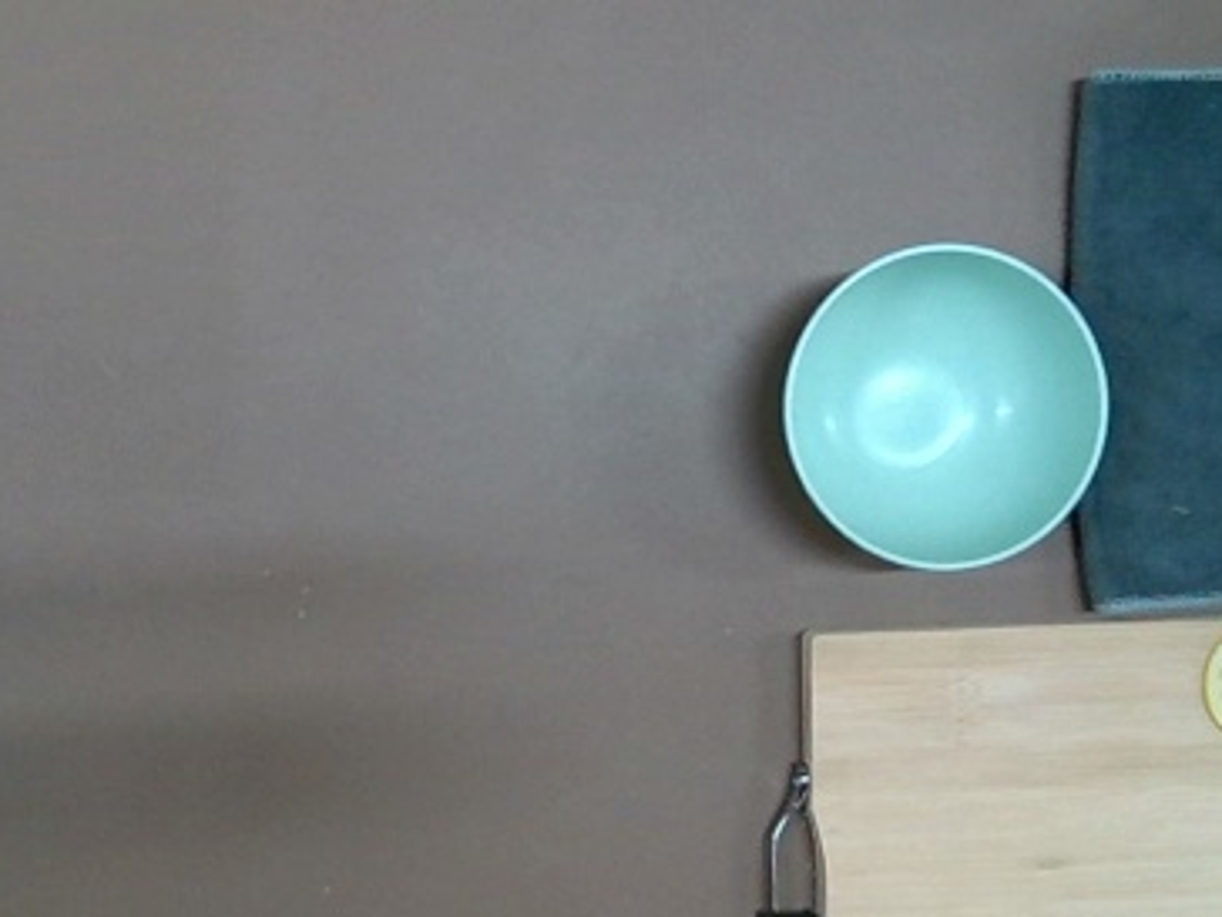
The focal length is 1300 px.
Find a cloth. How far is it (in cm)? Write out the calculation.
Pixel: (1210, 172)
Edge pixels: (1208, 73), (1218, 604)
Span in pixels = √((1218 - 1208)² + (604 - 73)²) = 531 px
Actual span ≈ 23.7 cm
Distance = focal length · actual span / span in pixels = 1300 · 23.7 / 531 = 58.0 cm
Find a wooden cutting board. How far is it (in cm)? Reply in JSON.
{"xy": [1092, 895], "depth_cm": 57.5}
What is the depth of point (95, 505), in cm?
58.3
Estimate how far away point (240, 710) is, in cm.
58.5
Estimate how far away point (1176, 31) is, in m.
0.577
